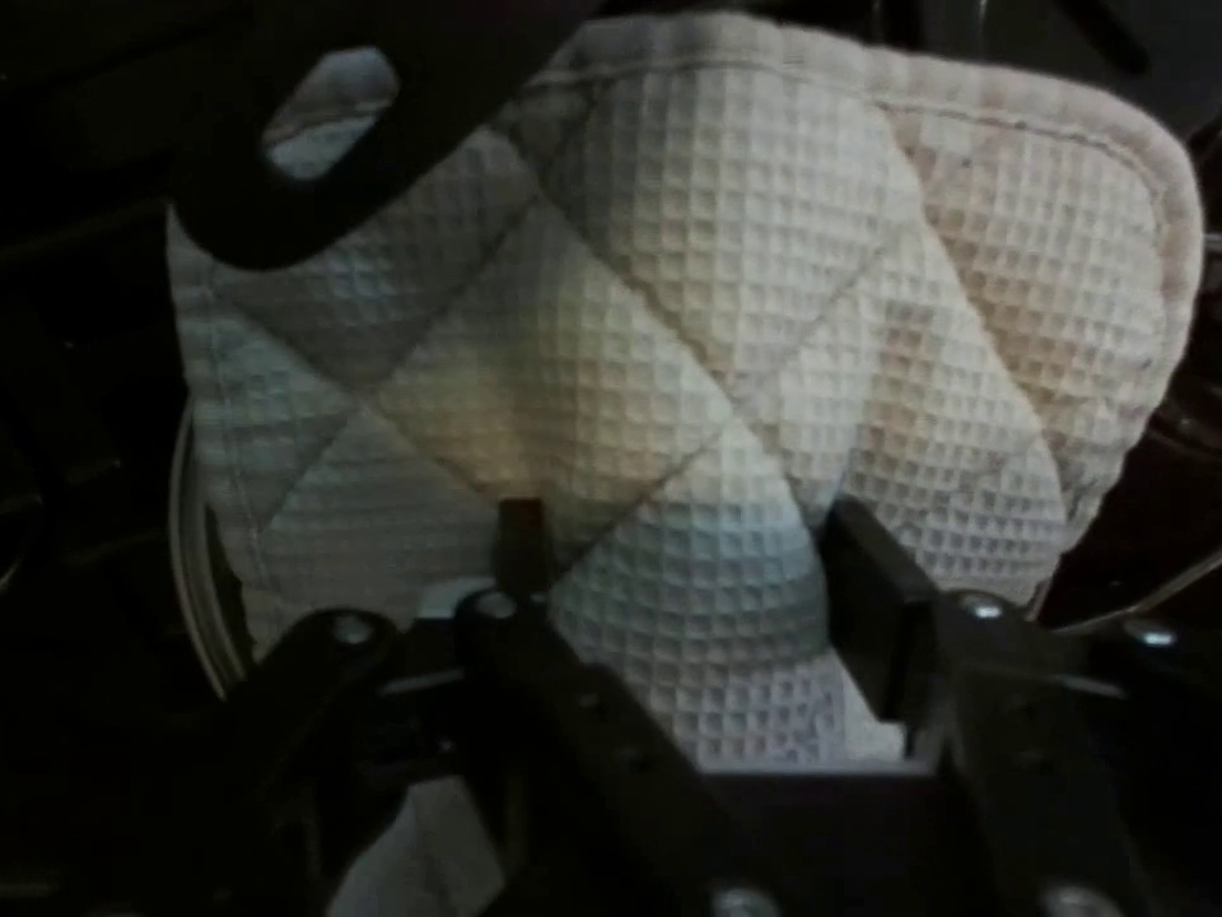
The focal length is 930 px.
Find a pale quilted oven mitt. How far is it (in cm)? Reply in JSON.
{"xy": [788, 275], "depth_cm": 13.8}
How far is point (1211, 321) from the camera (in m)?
0.235
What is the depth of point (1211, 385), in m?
0.248
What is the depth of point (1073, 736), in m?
0.093
